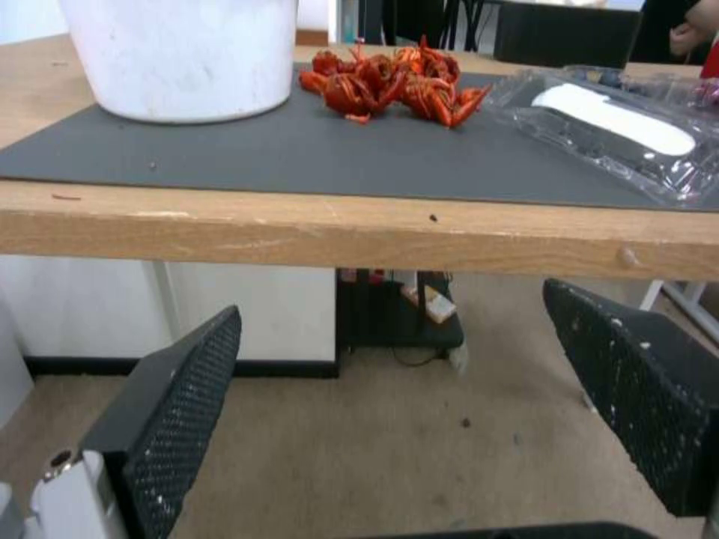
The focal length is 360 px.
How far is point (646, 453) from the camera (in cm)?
7.8
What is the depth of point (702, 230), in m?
0.224
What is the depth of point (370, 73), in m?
0.344
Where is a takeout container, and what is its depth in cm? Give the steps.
Pixel: (163, 61)
Endpoints: (82, 61), (292, 61)
Size in pixels = 292 - 82 = 210 px
Actual size ~ 17.6 cm
Depth = focal length * actual size / size in pixels = 360 * 17.6 / 210 = 30.2 cm
